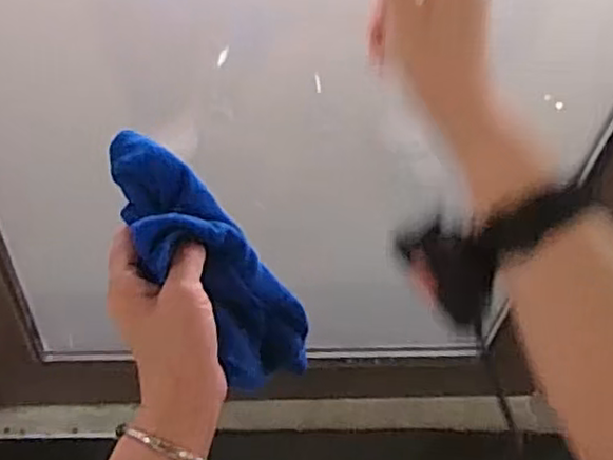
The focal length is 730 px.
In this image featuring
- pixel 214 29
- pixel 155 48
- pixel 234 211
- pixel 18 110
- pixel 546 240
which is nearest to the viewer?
pixel 546 240

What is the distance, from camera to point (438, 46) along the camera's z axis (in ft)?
1.305

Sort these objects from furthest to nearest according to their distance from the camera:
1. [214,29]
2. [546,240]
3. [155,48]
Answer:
[214,29] > [155,48] > [546,240]

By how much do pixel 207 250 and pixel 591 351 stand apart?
222 mm

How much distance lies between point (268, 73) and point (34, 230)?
0.452 meters

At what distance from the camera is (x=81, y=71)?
95.5 cm

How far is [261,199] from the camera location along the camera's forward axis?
4.073ft

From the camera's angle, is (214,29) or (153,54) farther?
(214,29)

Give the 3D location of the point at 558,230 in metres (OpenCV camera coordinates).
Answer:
(0.130, 0.000, 0.380)

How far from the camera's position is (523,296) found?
38.7cm

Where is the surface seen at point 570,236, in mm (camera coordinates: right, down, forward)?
(134, 4, 377)

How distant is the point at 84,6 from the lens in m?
0.939

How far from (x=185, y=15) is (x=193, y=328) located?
2.386 feet

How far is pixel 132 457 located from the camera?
394 mm

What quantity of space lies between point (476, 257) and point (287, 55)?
0.839 metres

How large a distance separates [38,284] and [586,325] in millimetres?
786

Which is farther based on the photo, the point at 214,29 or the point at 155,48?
the point at 214,29

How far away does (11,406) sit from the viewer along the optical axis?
3.277ft

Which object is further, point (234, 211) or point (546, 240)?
point (234, 211)

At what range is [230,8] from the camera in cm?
111.3

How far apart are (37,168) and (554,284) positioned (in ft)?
2.480

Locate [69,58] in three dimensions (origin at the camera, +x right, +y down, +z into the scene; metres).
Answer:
(-0.310, -0.224, 0.940)

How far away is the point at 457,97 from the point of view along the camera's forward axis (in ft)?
1.309
